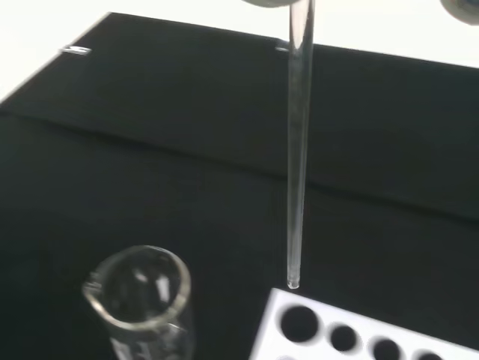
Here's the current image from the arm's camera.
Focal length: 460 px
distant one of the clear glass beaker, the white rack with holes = clear glass beaker
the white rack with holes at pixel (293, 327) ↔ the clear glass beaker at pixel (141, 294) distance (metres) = 0.135
